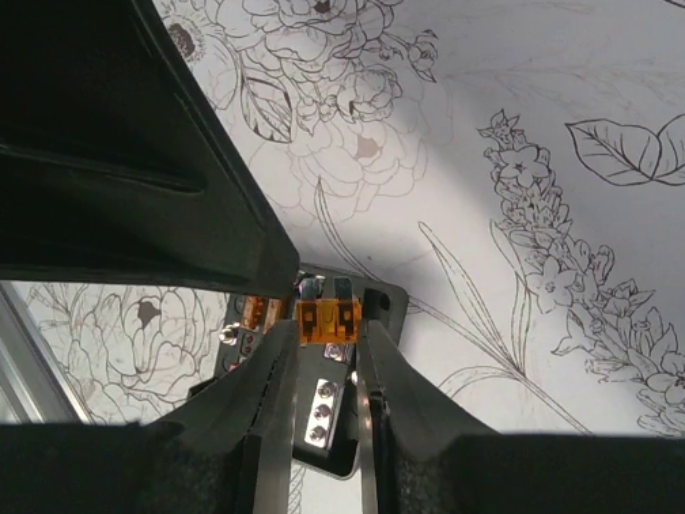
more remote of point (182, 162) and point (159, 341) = point (159, 341)
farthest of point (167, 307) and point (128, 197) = point (167, 307)
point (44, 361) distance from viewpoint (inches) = 12.9
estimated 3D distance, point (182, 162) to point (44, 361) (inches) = 10.9
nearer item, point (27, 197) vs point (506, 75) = point (27, 197)
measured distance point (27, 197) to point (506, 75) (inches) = 8.1
